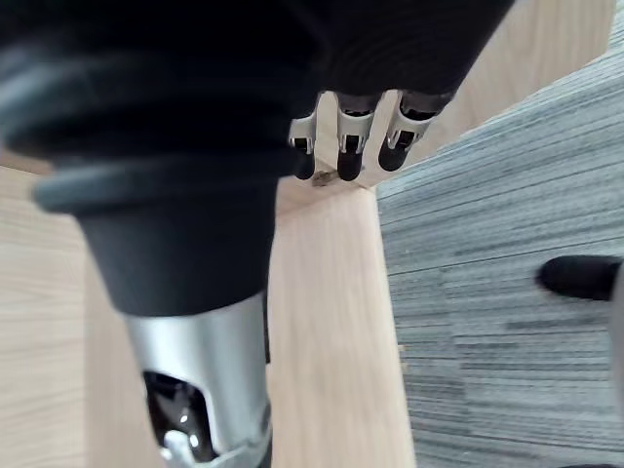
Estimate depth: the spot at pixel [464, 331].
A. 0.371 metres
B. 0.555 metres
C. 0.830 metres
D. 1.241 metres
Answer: B
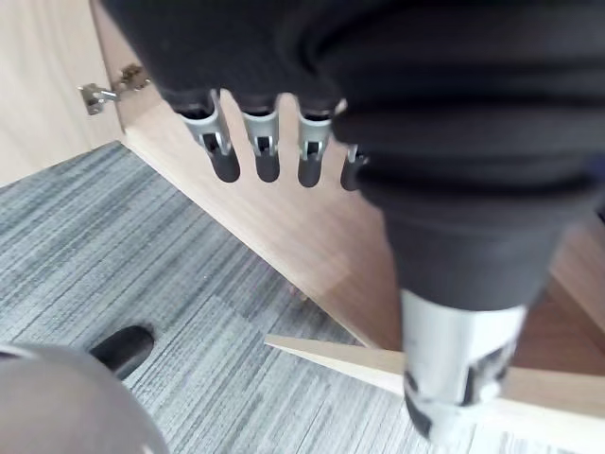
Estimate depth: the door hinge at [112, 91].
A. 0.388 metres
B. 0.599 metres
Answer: A
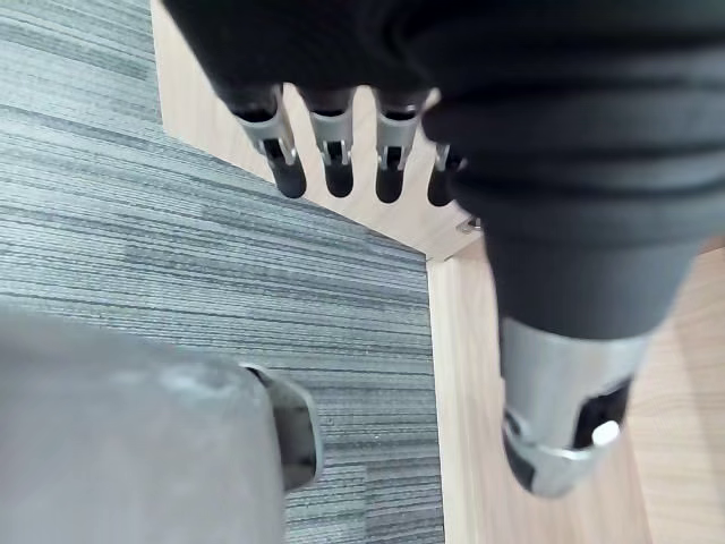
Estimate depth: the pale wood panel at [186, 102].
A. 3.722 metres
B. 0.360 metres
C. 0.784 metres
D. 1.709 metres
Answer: B
